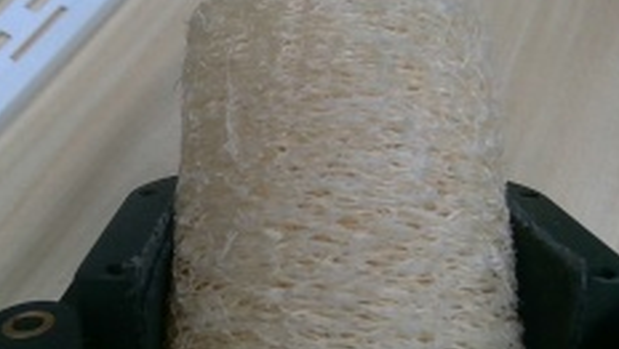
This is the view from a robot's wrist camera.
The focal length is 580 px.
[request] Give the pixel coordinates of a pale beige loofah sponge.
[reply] [342, 251]
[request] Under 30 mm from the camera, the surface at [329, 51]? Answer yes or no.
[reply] No
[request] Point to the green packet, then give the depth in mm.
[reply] I can't find the green packet in this picture.
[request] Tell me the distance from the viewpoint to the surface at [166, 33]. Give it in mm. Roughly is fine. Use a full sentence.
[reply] From where the picture was taken, the surface at [166, 33] is about 163 mm away.
